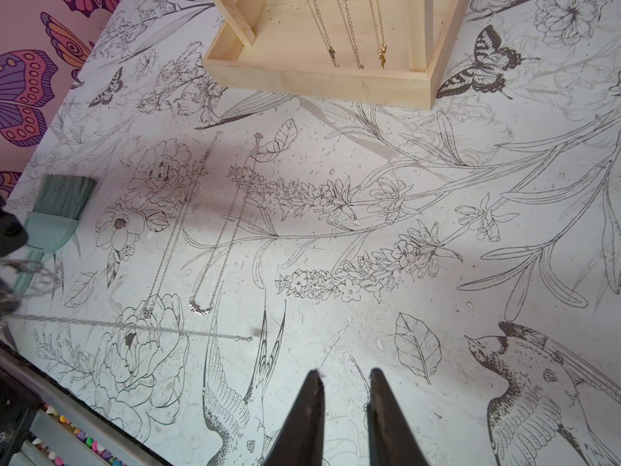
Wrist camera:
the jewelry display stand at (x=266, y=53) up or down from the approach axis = up
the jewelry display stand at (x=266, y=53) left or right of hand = left
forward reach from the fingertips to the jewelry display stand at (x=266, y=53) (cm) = 37.5
